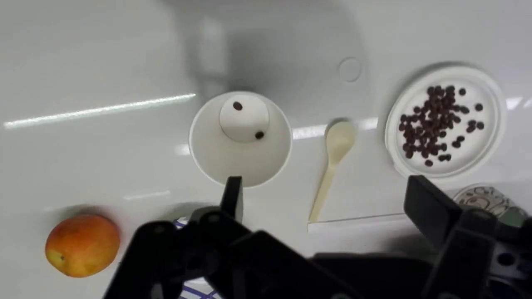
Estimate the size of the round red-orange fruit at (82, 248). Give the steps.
Real size ≈ 7.4 cm
Edge pixels: (82, 214), (82, 277)
Apparent size = 277 - 214 = 63 px
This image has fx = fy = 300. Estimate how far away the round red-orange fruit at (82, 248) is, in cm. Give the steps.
Distance = focal length · real size / apparent size = 300 · 7.4 / 63 = 35.2 cm
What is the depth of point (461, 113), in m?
0.377
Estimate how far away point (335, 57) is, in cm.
35.1
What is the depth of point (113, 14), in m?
0.329
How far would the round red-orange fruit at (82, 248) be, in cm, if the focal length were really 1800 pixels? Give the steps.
Distance = focal length · real size / apparent size = 1800 · 7.4 / 63 = 211.4 cm
